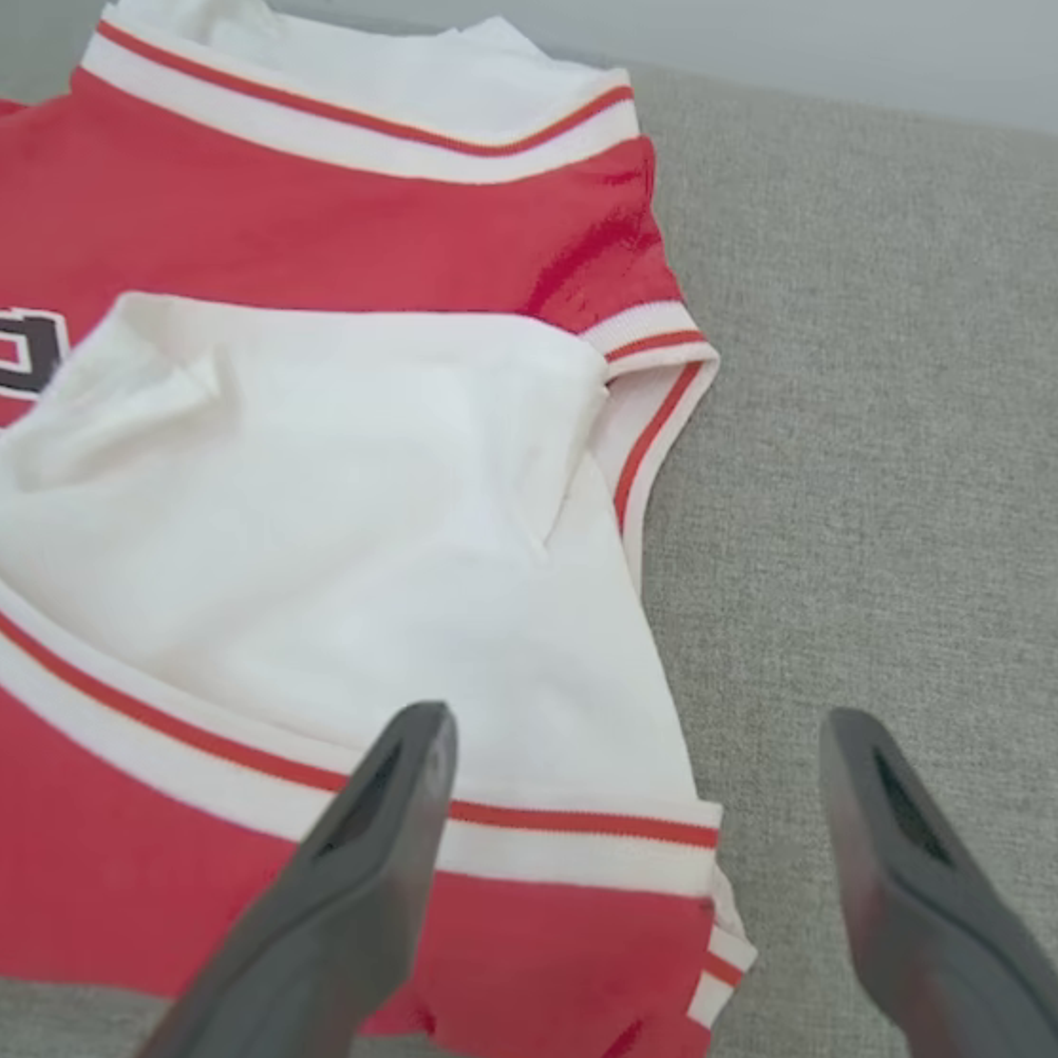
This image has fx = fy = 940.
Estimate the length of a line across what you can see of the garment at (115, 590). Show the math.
Physical span ≈ 13.4 cm
Edges: (54, 979), (162, 298)
Apparent span = √((162 − 54)² + (979 − 298)²) = 690 px
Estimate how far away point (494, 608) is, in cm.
16.9
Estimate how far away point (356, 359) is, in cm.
19.8
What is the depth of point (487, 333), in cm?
20.0
